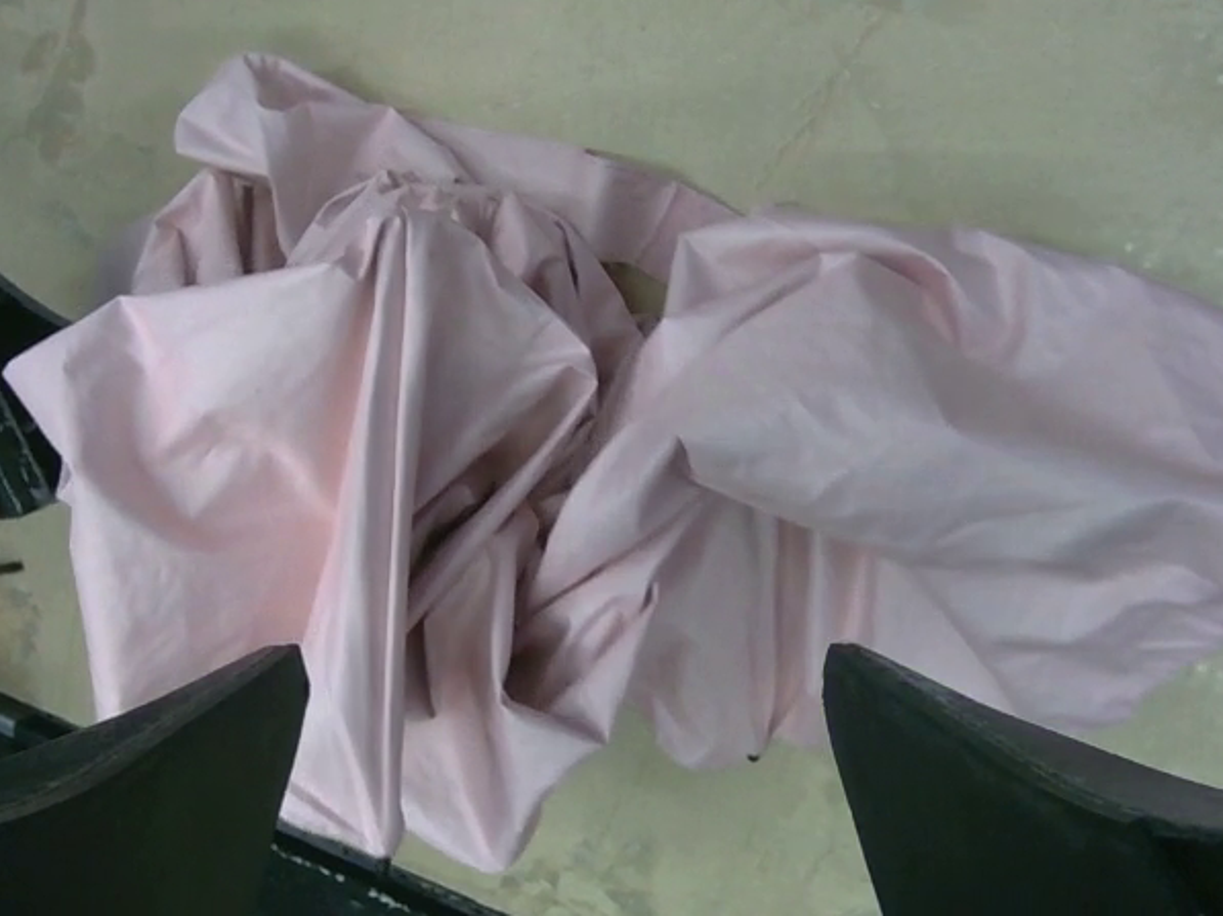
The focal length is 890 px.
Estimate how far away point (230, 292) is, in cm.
20.2
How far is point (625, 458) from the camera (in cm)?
19.7
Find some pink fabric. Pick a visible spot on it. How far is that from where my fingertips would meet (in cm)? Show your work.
Where the fingertips would meet: pixel (558, 655), depth ≈ 14.6 cm
Pink fabric: pixel (939, 449), depth ≈ 17.6 cm
Forward = object depth − fingertip depth = 17.6 − 14.6 = 3.0 cm
Right of the fingertips ≈ 7.5 cm
Down from the fingertips ≈ -3.3 cm
Total distance = √(forward² + right² + down²) = √(3.0² + 7.5² + (-3.3)²) = 8.7 cm
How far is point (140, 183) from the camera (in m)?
0.377
